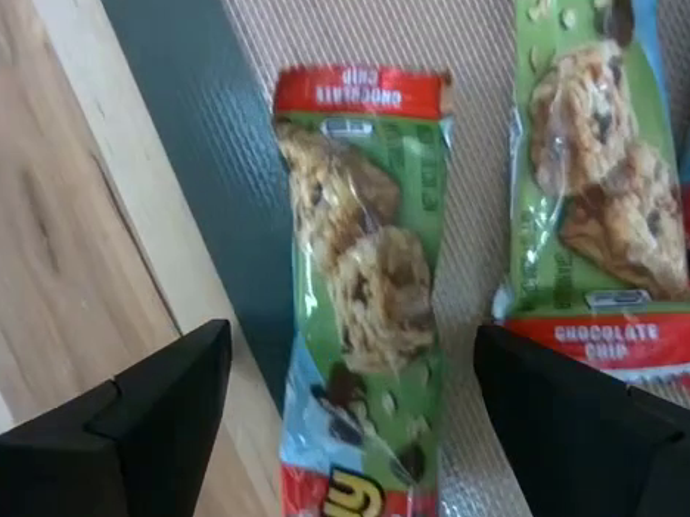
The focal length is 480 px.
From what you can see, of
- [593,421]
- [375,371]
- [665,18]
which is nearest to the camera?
[593,421]

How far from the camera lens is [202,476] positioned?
3.43 inches

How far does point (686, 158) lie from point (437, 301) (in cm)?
6.5

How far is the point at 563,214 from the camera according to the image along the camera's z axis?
0.344 ft

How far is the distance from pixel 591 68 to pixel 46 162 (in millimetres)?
128

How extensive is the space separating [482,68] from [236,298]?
0.09 meters

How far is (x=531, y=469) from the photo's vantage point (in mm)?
86

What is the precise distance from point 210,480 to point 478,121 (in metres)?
0.11

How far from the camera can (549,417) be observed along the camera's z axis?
0.08m

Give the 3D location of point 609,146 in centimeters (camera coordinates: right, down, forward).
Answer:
(5.5, -2.3, 10.3)

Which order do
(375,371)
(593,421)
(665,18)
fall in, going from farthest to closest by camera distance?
1. (665,18)
2. (375,371)
3. (593,421)

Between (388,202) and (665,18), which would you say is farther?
(665,18)

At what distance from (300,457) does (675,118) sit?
12.0 centimetres

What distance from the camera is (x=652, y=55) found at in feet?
0.34

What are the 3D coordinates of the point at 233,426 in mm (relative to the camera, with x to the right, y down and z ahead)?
(-27, 41, 115)

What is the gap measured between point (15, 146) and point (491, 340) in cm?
12.2

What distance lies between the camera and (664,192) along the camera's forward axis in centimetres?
10.3

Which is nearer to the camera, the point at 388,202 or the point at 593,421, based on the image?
the point at 593,421

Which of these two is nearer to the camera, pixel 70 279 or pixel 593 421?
pixel 593 421

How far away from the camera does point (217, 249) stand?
11.8 cm

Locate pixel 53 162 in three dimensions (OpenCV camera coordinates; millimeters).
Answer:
(-73, -24, 115)

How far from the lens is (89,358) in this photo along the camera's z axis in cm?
11.3

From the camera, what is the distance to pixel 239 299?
0.12 metres
